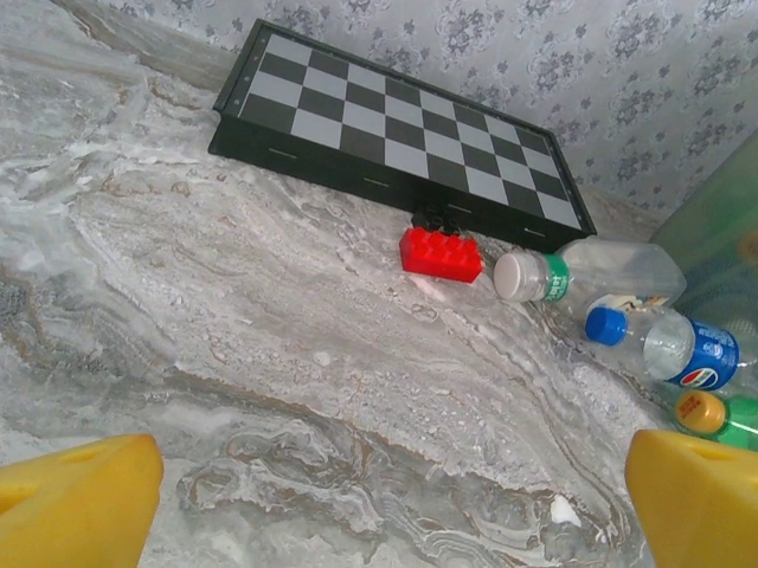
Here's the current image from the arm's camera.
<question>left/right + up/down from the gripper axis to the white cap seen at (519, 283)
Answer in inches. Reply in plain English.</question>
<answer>The alignment correction needed for the white cap seen at (519, 283) in the gripper frame is 4 in to the right and 3 in down.</answer>
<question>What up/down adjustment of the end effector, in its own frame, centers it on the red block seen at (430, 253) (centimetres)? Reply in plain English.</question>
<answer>The up/down move of the end effector in its own frame that lines it up with the red block seen at (430, 253) is 7 cm down.</answer>
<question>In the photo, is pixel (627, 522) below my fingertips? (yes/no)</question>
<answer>Yes.</answer>
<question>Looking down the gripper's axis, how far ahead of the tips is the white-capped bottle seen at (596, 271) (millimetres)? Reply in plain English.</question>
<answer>Counting only the direction the gripper points, the white-capped bottle seen at (596, 271) is ahead of the jaw tips by 285 mm.</answer>
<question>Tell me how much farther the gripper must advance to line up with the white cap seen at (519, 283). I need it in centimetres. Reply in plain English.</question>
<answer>Moving straight along its axis, the tool tip reaches the level of the white cap seen at (519, 283) after 27 cm.</answer>
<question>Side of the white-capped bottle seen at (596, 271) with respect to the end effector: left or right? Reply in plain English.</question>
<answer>To grasp the white-capped bottle seen at (596, 271), the jaws have to slide right.</answer>
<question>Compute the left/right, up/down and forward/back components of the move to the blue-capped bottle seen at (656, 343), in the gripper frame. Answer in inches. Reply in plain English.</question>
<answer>Using the gripper's own axes, the move from the fingertips to the blue-capped bottle seen at (656, 343) is 8 in to the right, 5 in down and 10 in forward.</answer>
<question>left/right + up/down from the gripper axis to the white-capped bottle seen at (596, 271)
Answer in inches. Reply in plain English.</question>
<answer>In the end effector's frame, pointing the fingers straight at the white-capped bottle seen at (596, 271) calls for a shift of 7 in to the right and 3 in down.</answer>
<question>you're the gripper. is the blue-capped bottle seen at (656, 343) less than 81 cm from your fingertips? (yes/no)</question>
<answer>yes</answer>
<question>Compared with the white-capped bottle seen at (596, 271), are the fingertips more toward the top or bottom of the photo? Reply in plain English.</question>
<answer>The fingertips are closer to the bottom edge than the white-capped bottle seen at (596, 271).</answer>
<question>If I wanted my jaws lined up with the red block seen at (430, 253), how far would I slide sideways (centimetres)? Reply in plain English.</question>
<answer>The side offset from the fingertips to the red block seen at (430, 253) works out to 3 cm to the right.</answer>
